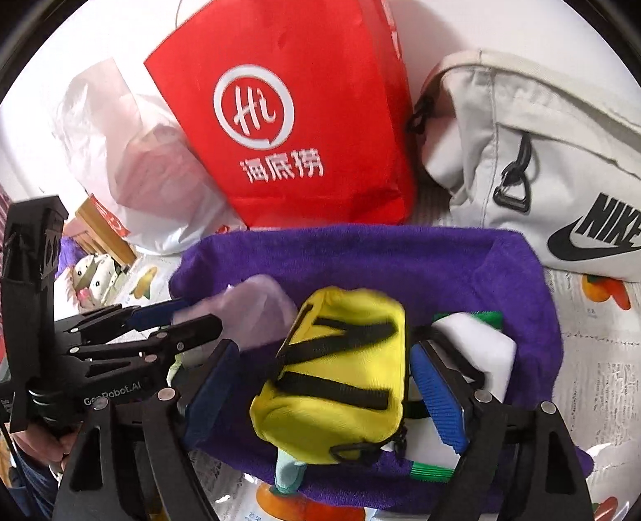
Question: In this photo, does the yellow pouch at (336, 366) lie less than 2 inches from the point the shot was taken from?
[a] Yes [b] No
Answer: b

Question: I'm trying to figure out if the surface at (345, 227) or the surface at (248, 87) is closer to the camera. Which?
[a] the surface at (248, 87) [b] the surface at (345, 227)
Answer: a

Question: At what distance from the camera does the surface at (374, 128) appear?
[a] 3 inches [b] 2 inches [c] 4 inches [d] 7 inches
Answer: d

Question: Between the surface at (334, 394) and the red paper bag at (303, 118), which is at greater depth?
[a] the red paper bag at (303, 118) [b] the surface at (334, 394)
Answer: a

